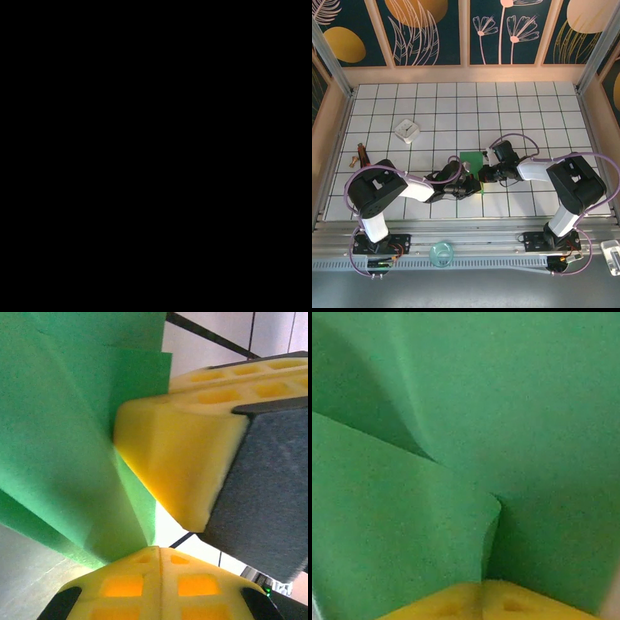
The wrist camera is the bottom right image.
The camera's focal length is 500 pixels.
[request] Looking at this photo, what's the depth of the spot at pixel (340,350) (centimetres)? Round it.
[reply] 11 centimetres
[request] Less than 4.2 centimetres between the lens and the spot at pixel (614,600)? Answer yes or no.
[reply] No
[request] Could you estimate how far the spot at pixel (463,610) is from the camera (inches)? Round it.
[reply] 3 inches
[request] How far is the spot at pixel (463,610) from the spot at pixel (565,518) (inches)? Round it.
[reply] 1 inch
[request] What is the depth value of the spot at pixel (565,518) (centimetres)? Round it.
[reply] 8 centimetres
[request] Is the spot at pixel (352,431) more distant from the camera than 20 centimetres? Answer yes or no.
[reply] No
